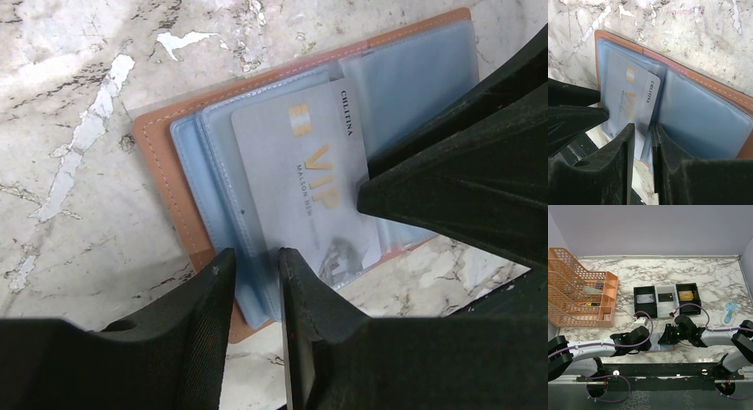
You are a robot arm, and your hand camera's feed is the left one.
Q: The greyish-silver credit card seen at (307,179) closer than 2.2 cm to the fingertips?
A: No.
